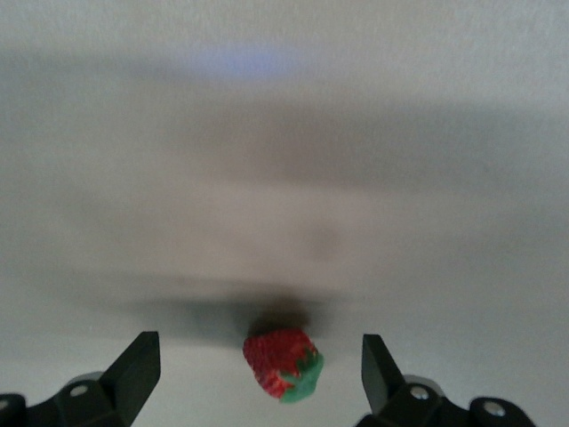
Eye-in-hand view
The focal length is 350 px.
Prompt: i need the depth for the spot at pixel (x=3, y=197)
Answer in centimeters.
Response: About 13.7 cm from the camera.

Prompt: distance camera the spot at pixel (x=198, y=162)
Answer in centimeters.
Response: Its depth is about 13.4 cm.

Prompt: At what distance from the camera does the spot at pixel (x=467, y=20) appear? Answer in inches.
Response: Depth: 4.6 in.

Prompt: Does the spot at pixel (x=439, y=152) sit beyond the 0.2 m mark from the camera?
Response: no

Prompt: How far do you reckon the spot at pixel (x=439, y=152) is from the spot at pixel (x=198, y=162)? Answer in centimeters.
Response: Roughly 9.5 cm.

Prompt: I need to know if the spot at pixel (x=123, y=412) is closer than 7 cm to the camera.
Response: no

